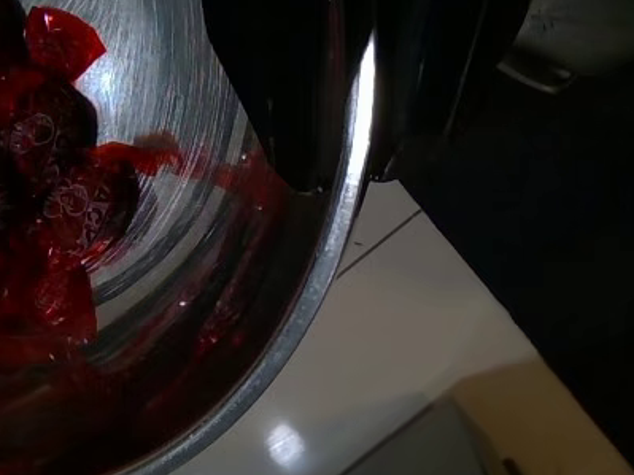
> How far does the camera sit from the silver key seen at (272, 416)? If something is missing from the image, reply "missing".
missing
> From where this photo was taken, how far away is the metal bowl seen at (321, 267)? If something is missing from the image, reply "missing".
0.094 m
